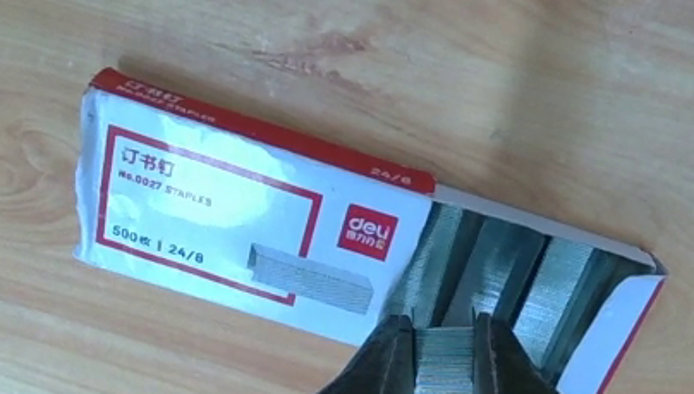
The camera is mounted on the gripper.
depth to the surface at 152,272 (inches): 6.3
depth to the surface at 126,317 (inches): 7.1
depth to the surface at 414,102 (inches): 5.7
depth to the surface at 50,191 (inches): 6.7
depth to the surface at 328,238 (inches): 5.8
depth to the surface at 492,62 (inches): 5.5
